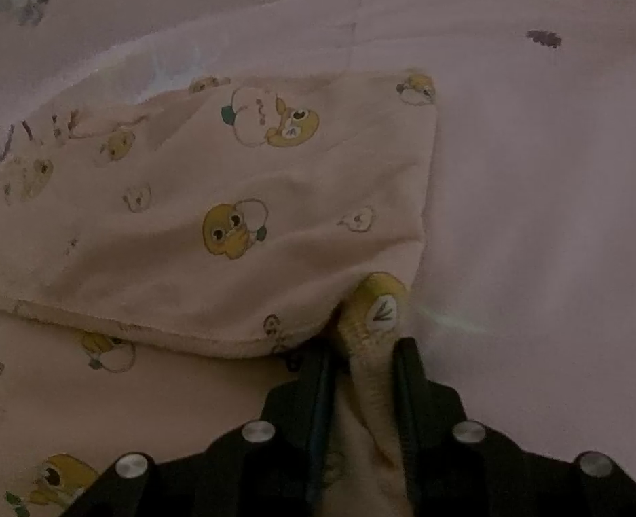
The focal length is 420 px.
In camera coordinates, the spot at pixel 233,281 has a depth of 12.9 centimetres.
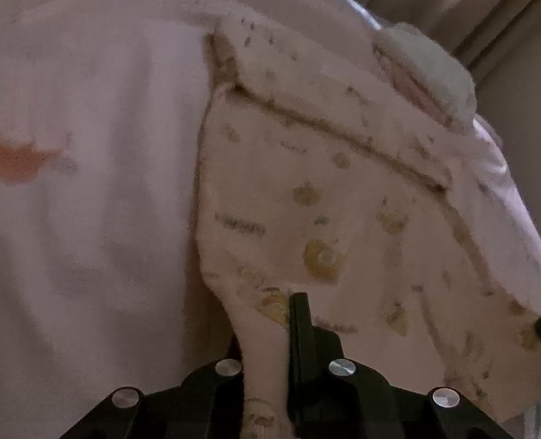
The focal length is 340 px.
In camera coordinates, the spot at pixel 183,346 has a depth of 11.8 centimetres.
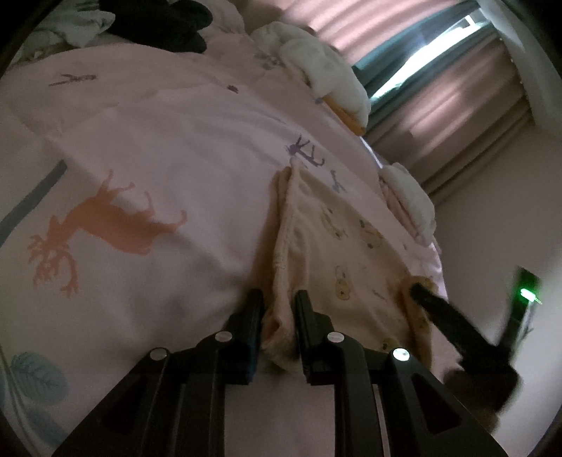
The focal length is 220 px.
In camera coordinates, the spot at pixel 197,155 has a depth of 14.8 centimetres.
